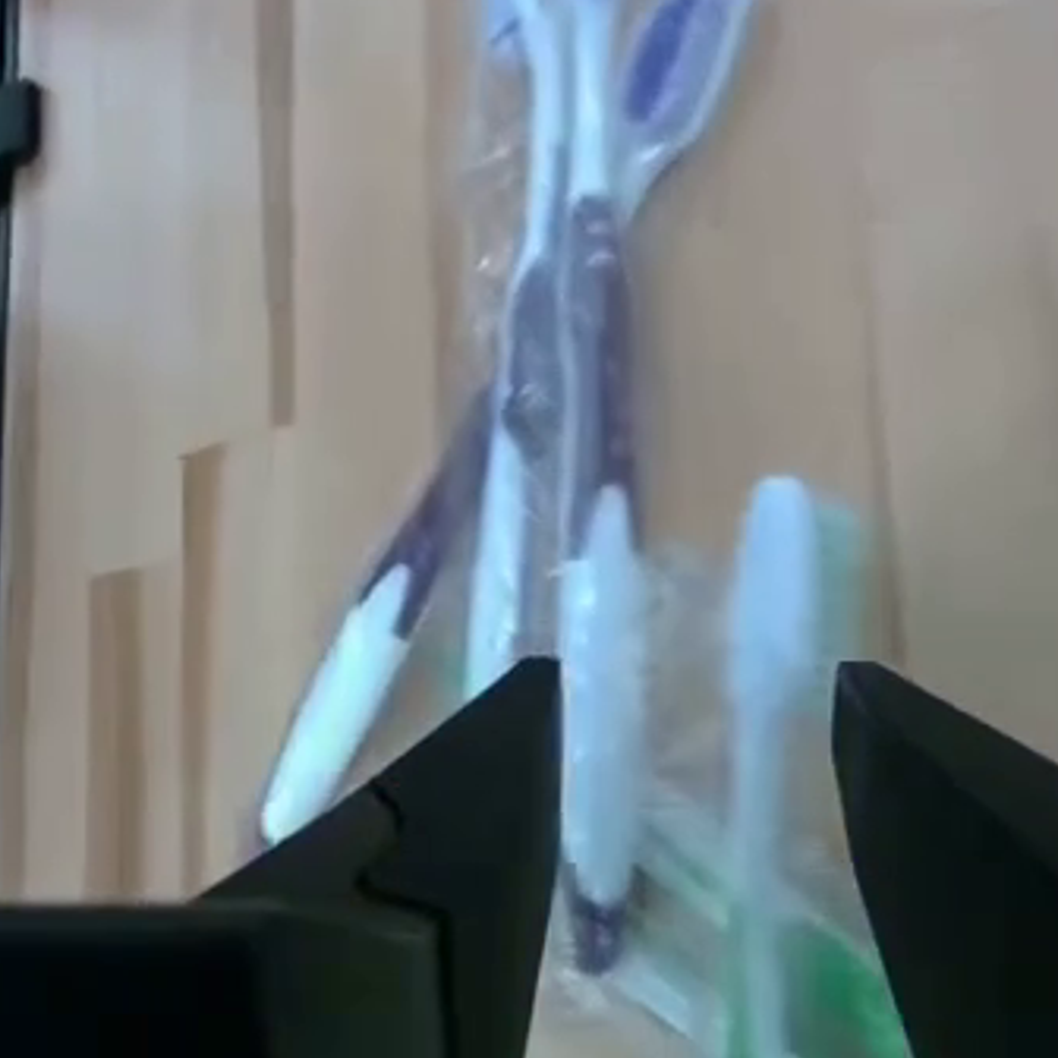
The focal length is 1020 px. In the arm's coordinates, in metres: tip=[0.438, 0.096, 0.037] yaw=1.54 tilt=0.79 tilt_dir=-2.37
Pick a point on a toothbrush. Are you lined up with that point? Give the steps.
Toothbrush: pixel (373, 637)
Where the gripper would land if lowered straight down: (865, 695)
Offset right in the image ≈ -0.088 m
Offset up in the image ≈ 0.010 m
Image right, in the arm's axes = (cos(yaw), sin(yaw)) = (cos(1.54), sin(1.54)) = (0.031, 1.000)
Image up, in the arm's axes = (-sin(yaw), cos(yaw)) = (-1.000, 0.031)
Move = offset right × image right + offset up × image up = -0.088 × (0.031, 1.000) + 0.010 × (-1.000, 0.031) = (-0.013, -0.088) m
Goal = tip + move = (0.438, 0.096) + (-0.013, -0.088) = (0.425, 0.008) m
Distance to move = √((-0.013)² + (-0.088)²) = 0.089 m
Lined up (within 0.02 m)? 0.089 ≥ 0.02, so no
